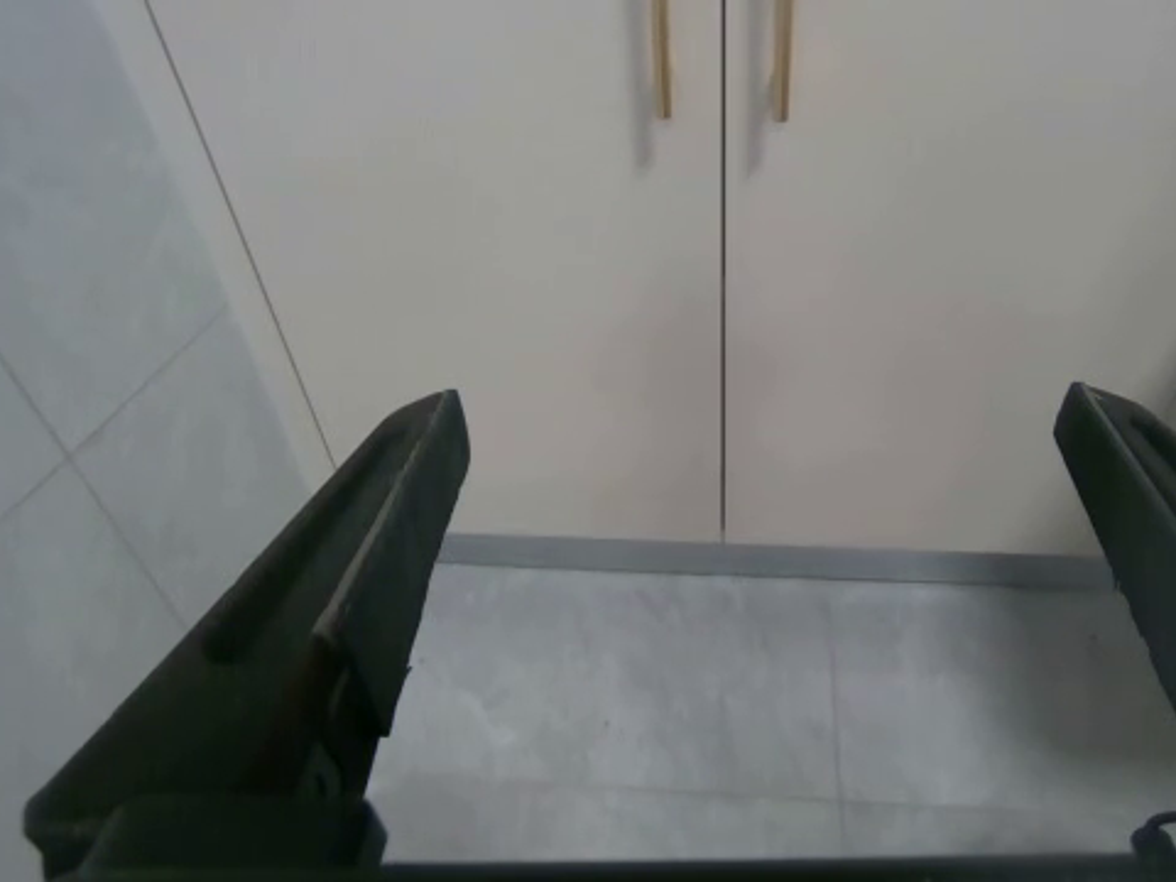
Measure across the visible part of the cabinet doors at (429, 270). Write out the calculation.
Actual size ≈ 39.0 cm
Edges: (260, 270), (719, 270)
Apparent size = 719 - 260 = 459 px
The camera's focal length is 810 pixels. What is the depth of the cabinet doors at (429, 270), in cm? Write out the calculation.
Distance from the camera = focal length · actual size / apparent size = 810 · 39.0 / 459 = 68.8 cm
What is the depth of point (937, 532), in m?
0.861
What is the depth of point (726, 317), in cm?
70.1
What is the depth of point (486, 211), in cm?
64.2
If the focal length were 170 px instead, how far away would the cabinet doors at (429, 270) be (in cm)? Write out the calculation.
Distance from the camera = focal length · actual size / apparent size = 170 · 39.0 / 459 = 14.4 cm
